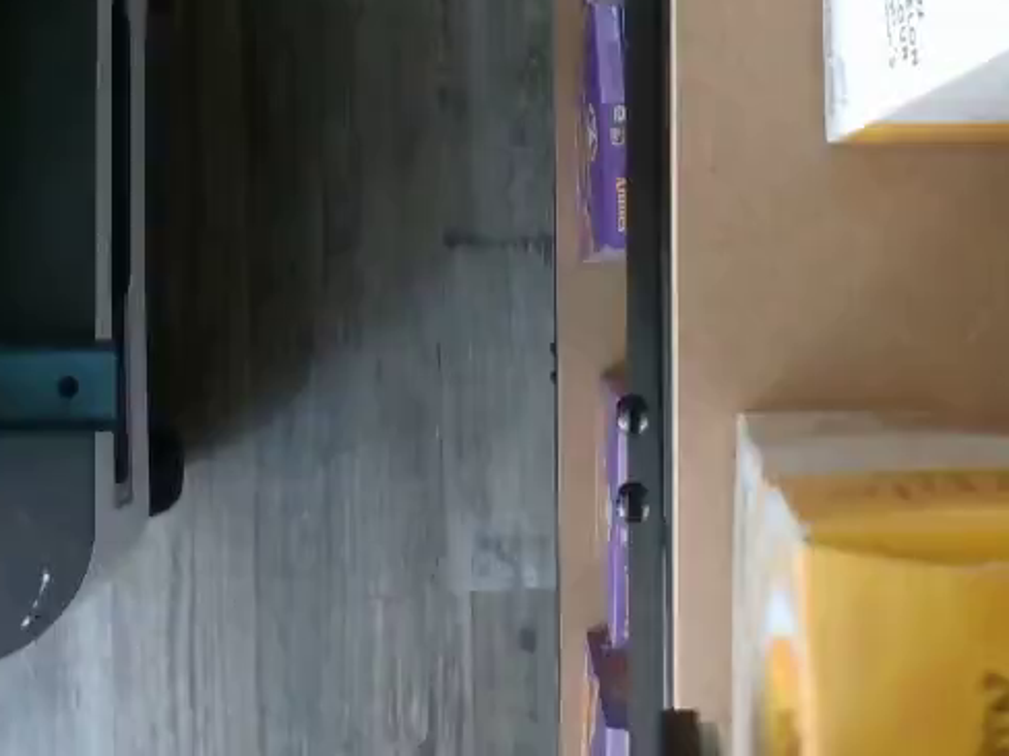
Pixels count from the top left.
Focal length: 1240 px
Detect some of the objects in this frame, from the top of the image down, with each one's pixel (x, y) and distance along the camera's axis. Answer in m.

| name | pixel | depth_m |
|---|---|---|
| purple box | [617, 443] | 0.695 |
| purple box | [606, 701] | 0.735 |

